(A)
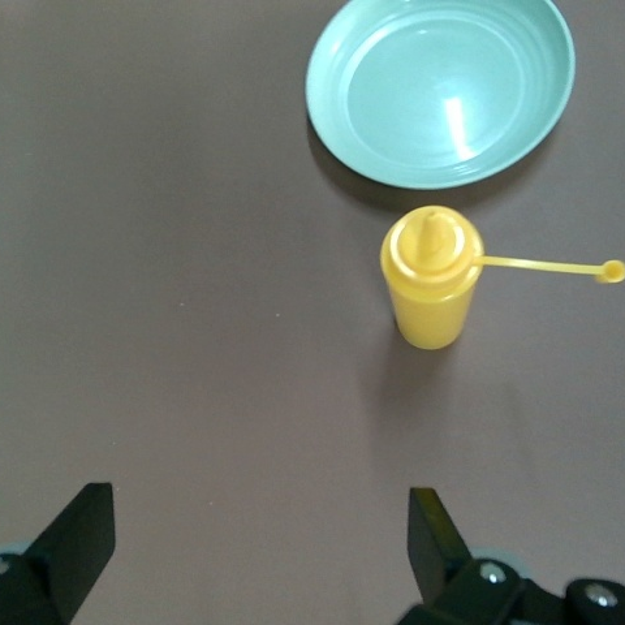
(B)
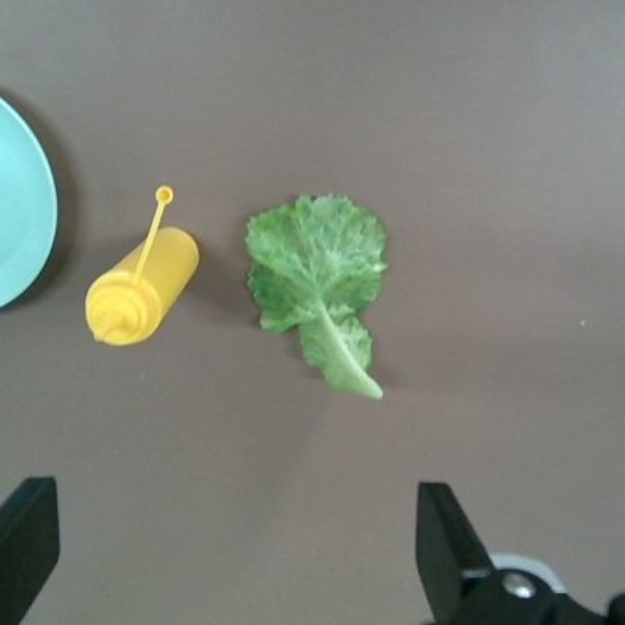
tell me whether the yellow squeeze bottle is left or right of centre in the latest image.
left

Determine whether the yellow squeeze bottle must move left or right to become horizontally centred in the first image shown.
left

